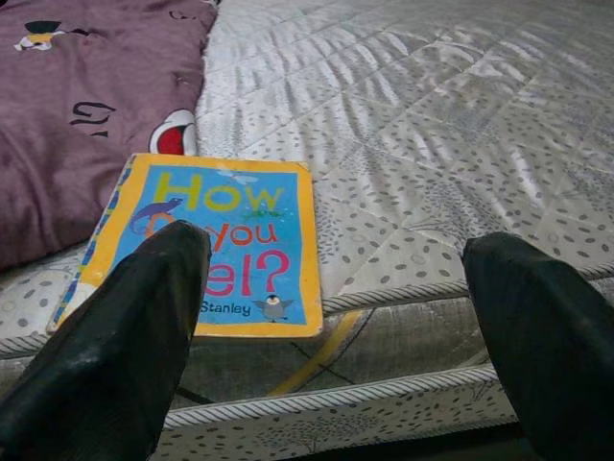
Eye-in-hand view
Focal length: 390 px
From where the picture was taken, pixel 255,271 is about twenty-eight centimetres away.
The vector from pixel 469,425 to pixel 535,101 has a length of forty-two centimetres.
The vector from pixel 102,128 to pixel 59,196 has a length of twelve centimetres.
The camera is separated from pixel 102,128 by forty centimetres.
